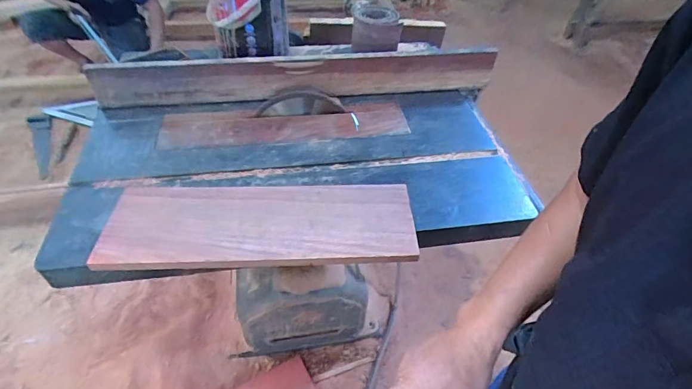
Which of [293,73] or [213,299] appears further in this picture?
[213,299]

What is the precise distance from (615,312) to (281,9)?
87.5cm

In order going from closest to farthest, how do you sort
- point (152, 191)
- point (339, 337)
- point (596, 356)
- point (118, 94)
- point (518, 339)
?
point (596, 356), point (518, 339), point (152, 191), point (118, 94), point (339, 337)

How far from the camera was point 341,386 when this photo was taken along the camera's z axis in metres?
1.266

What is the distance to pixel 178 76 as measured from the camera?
83.8 cm

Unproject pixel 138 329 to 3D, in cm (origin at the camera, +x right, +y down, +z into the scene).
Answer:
(-65.7, 42.6, 127.7)

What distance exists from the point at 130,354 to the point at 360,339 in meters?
0.711

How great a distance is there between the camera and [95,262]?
0.569 meters

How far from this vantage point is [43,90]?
2330mm

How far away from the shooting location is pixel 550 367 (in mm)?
315

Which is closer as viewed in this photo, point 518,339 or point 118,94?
point 518,339

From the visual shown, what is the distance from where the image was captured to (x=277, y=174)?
0.740 m

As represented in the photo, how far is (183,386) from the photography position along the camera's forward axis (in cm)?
118.1

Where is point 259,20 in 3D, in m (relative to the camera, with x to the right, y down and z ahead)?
(-0.192, -0.388, 0.898)

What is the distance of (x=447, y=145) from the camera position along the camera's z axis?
82.2 centimetres

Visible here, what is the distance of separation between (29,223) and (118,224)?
4.295ft

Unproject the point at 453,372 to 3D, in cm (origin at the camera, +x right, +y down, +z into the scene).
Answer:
(10.2, 16.8, 38.1)

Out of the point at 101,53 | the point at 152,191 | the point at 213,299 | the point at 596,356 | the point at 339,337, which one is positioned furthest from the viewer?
the point at 101,53

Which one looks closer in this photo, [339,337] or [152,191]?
[152,191]

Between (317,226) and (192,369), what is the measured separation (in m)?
0.848

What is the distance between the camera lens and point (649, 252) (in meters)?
0.228

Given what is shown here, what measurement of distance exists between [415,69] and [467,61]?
0.410 feet

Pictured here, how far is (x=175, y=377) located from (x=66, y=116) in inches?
62.68
